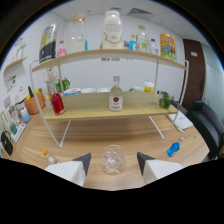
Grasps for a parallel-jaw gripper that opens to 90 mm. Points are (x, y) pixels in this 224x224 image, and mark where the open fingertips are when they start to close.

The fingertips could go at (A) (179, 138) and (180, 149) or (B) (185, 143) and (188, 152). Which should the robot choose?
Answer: A

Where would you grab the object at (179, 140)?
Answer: [[174, 140], [181, 146]]

